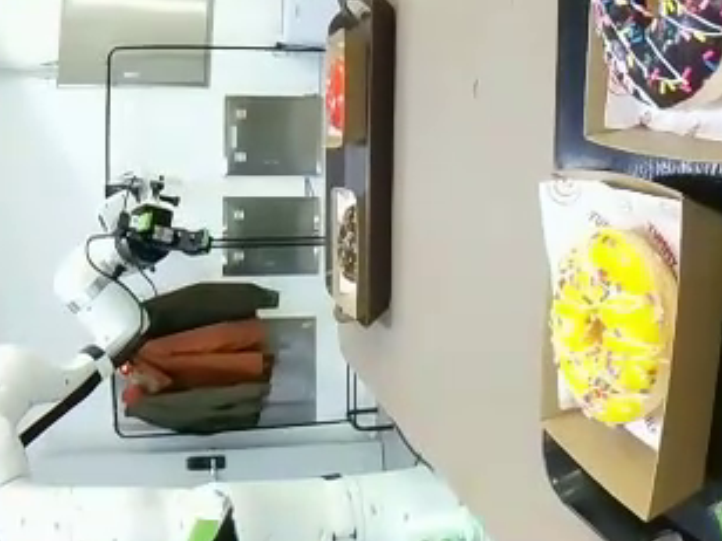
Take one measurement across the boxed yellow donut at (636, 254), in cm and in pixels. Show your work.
Actual size: about 15.4 cm
Edge pixels: (635, 179), (635, 514)
Size in pixels = 514 - 179 = 335 px
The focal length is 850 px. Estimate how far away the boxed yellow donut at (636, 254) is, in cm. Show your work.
Distance from the camera = focal length * actual size / size in pixels = 850 * 15.4 / 335 = 39.1 cm
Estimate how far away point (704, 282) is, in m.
0.341
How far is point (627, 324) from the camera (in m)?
0.375
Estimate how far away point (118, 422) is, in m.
4.173
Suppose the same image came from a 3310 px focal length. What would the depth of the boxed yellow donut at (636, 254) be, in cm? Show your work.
Distance from the camera = focal length * actual size / size in pixels = 3310 * 15.4 / 335 = 152.2 cm
